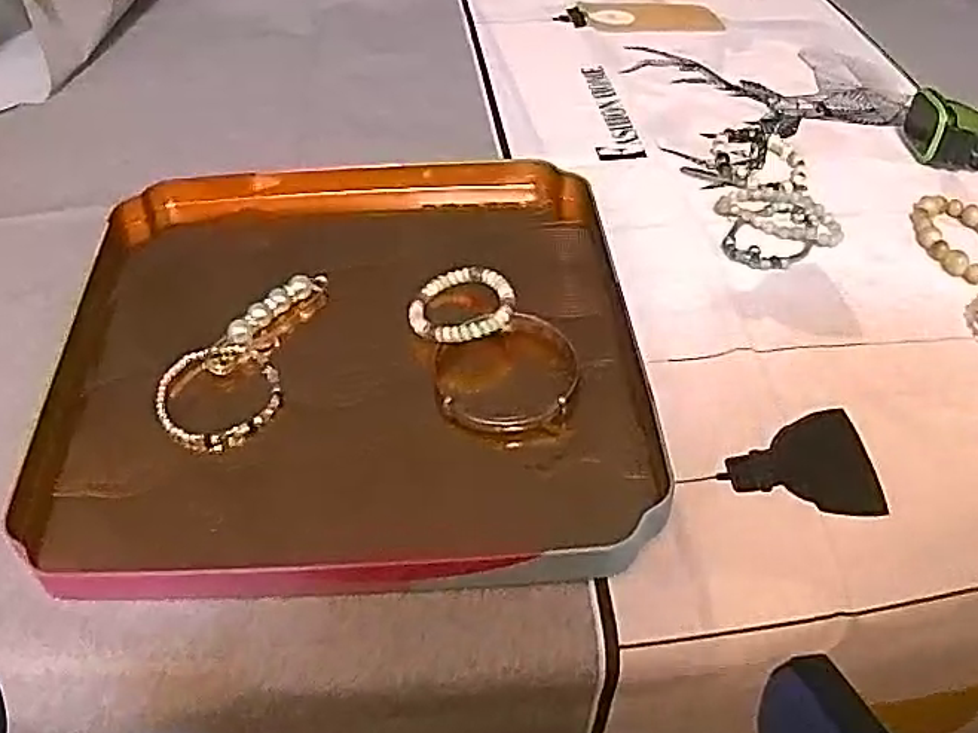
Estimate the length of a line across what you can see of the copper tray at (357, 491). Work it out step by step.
True size ≈ 26.0 cm
Edges: (48, 396), (640, 364)
Apparent size = √((640 - 48)² + (396 - 364)²) = 593 px
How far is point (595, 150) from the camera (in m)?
0.510
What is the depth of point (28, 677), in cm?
30.7
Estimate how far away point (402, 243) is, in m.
0.461
